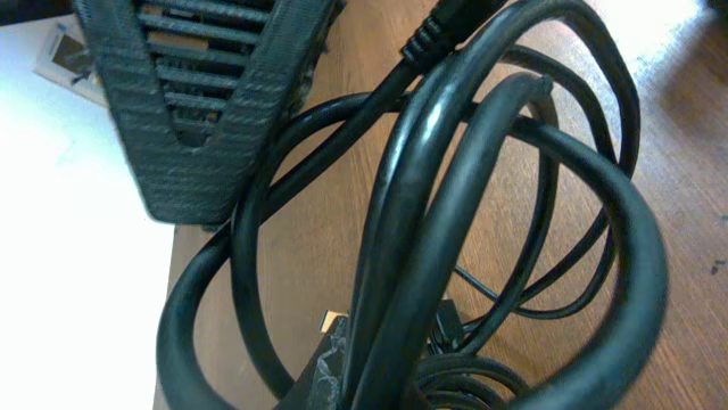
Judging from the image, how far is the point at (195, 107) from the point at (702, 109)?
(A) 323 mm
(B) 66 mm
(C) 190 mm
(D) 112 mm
(A)
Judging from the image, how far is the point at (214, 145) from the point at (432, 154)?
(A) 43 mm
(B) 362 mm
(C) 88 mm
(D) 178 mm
(A)
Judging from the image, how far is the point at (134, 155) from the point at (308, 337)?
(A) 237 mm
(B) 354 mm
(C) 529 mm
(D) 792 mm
(B)
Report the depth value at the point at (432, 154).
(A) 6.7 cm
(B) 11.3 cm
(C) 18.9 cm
(A)
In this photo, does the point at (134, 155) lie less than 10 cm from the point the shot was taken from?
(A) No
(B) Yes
(B)
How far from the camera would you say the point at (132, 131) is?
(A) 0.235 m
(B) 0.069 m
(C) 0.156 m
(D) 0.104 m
(B)
